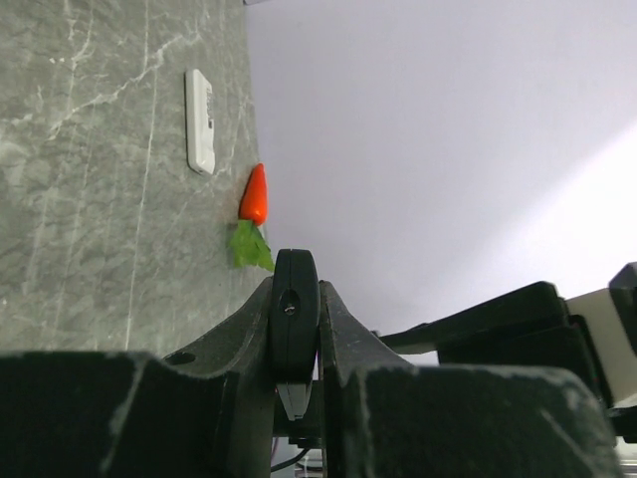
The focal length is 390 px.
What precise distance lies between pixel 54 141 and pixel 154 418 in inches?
12.10

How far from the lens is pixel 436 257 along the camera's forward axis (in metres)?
0.797

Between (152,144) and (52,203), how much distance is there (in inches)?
6.10

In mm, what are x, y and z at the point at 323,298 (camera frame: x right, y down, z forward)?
(2, 18, 121)

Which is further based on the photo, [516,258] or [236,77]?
[516,258]

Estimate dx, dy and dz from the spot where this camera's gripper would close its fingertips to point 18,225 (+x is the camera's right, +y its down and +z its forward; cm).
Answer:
(-18.3, -2.8, 9.4)

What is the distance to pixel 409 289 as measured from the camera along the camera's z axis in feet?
2.652

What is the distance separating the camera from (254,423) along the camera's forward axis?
0.262 ft

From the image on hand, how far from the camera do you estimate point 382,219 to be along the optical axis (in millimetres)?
809

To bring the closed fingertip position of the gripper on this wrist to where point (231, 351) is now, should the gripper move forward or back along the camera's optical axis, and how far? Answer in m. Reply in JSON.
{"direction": "back", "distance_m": 0.068}

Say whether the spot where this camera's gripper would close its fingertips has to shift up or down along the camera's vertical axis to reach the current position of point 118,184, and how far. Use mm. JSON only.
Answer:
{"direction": "up", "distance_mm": 68}

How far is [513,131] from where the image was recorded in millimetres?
765

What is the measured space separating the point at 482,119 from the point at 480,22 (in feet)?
0.632

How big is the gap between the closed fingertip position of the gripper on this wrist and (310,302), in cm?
4.6

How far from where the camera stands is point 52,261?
266 millimetres

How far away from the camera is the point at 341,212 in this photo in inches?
32.28

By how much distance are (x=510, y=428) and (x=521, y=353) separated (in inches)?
9.04

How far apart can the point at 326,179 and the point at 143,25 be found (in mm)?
469

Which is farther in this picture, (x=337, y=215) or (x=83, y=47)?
(x=337, y=215)

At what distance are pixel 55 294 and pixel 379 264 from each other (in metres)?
0.631

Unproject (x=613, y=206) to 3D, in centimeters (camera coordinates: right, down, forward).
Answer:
(57.4, -6.8, 74.5)

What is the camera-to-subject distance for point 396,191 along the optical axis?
802mm

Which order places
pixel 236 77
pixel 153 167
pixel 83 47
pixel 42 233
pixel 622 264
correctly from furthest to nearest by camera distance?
pixel 622 264 > pixel 236 77 > pixel 153 167 > pixel 83 47 > pixel 42 233

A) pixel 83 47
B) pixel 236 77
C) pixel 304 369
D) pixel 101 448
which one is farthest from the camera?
pixel 236 77

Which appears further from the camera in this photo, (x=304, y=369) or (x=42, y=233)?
(x=42, y=233)

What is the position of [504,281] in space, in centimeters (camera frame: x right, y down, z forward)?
(37.7, 8.0, 78.2)

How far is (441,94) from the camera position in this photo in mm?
781
